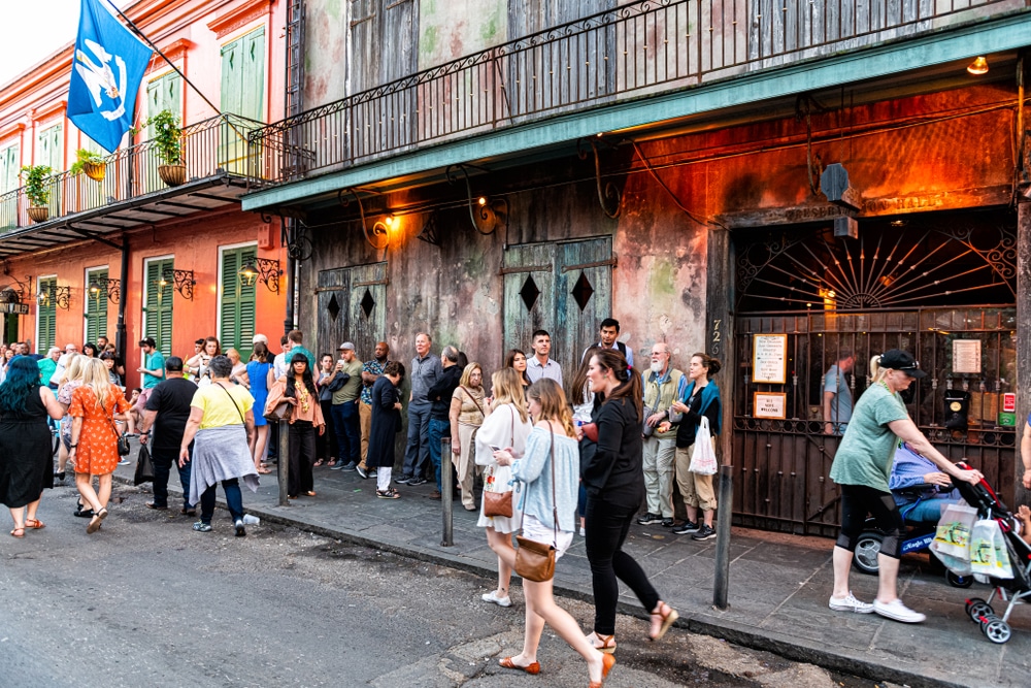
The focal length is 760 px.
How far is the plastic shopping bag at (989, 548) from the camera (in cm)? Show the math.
Endpoints: (992, 519), (992, 576)
True size ≈ 36.8 cm
Size in the image = 576 − 519 = 57 px
Distance = focal length × true size ÷ size in the image = 760 × 36.8 ÷ 57 = 490.7 cm
